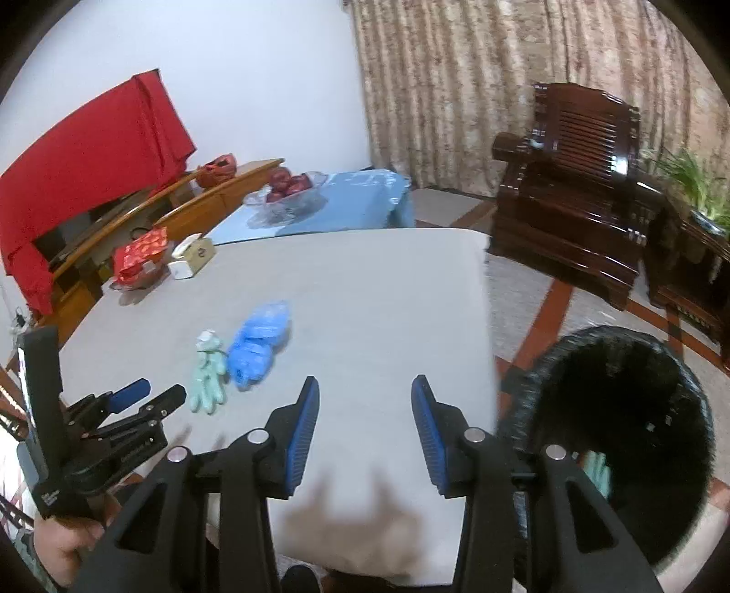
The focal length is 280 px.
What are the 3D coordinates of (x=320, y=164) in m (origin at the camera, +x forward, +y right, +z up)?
(2.101, -0.373, 1.222)

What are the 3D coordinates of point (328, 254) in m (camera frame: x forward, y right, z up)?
(0.571, -0.077, 0.116)

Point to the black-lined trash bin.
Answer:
[625,438]

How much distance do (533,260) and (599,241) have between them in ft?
1.370

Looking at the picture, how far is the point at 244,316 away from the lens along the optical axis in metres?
0.464

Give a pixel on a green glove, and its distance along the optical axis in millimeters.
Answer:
(208, 378), 347 millimeters

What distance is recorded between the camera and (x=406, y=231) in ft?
1.953

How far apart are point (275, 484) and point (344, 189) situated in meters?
0.971

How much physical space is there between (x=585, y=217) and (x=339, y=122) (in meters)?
2.058

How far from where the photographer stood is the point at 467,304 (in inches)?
15.72

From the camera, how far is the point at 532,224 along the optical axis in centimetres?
109.1

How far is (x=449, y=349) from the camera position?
1.131ft

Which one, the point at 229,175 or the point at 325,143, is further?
the point at 325,143

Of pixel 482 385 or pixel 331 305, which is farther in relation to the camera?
pixel 331 305

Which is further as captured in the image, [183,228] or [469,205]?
[469,205]

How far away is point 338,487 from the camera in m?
0.236

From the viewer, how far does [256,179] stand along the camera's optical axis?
4.474 ft

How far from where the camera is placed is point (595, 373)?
0.279 metres

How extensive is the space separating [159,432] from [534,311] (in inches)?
47.57
